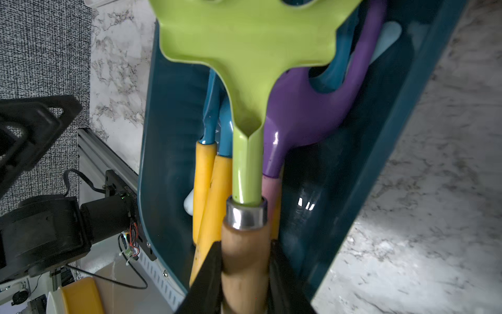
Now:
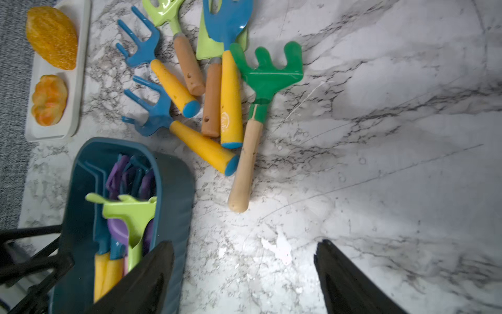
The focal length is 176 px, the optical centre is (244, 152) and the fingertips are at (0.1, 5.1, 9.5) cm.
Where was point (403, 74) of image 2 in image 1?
out of view
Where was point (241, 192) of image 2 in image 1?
out of view
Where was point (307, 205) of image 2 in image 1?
out of view
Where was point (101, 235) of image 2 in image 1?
[209, 114]
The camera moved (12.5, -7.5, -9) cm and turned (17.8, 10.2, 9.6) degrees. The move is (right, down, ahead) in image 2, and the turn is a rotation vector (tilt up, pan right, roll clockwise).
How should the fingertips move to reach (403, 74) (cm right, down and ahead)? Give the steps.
Same point in image 1: out of view, so can't triangulate
Depth by eye ~ 15.3 cm
Right of the camera ~ 13.9 cm
Down from the camera ~ -6.3 cm
Offset = (right, down, depth) - fingertips = (13.9, -6.3, 15.3) - (0.1, 5.1, 9.5) = (13.8, -11.4, 5.8) cm
Would closing now pinch that exact spot? no
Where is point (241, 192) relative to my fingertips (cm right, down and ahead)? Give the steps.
Same point in image 1: out of view, so can't triangulate
Depth by eye ~ 17.6 cm
Right of the camera ~ -0.3 cm
Down from the camera ~ 3.7 cm
Offset = (right, down, depth) - fingertips = (-0.3, 3.7, 17.6) - (0.1, 5.1, 9.5) = (-0.4, -1.4, 8.1) cm
Would closing now pinch that exact spot? no
